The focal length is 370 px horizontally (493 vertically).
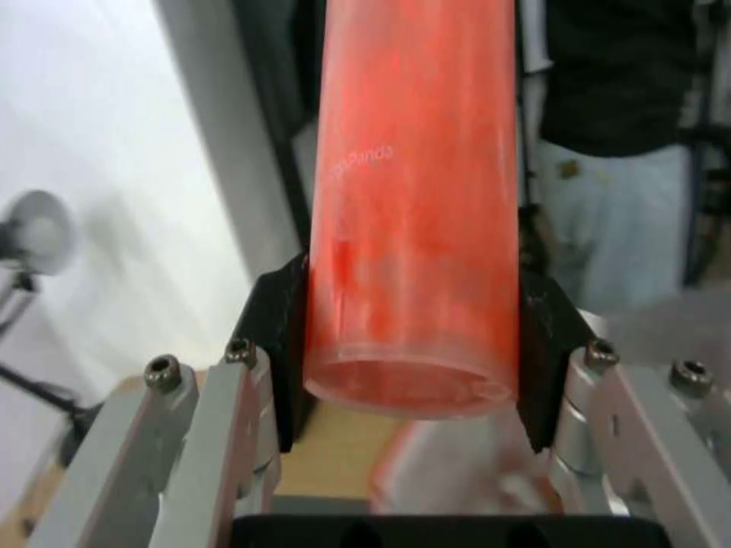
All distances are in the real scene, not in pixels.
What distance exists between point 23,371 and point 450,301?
4.554 ft

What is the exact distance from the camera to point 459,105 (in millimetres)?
96

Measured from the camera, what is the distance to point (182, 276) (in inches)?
32.40

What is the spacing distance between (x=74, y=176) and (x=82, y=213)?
0.064 m

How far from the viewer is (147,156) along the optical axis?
2.387 ft

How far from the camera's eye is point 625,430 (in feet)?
0.224

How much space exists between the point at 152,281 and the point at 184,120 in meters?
0.322

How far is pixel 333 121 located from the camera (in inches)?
4.19

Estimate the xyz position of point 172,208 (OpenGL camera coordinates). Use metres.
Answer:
(-0.400, 0.102, -0.761)

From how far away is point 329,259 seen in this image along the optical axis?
0.325 feet

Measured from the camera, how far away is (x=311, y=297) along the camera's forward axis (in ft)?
0.343

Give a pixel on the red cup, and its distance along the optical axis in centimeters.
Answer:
(414, 213), 9.1 centimeters

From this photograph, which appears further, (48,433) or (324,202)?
(48,433)

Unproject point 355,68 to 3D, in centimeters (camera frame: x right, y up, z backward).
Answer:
(-0.3, 4.3, -10.3)

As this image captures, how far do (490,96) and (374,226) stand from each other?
0.043 meters

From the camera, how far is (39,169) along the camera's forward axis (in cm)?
80.4

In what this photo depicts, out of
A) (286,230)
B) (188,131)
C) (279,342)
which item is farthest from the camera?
(286,230)

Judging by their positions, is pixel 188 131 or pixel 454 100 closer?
pixel 454 100
